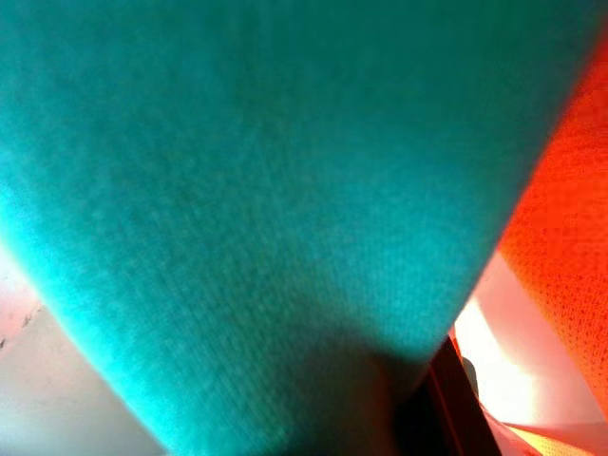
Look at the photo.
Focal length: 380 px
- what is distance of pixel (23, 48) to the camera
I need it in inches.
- 1.6 inches
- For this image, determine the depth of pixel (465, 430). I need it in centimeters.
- 6.2 centimeters
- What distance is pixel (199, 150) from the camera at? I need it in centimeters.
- 5.0 centimeters
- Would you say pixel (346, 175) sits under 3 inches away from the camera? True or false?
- true
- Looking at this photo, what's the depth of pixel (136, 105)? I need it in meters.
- 0.047 meters
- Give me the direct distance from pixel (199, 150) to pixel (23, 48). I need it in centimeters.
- 2.2 centimeters
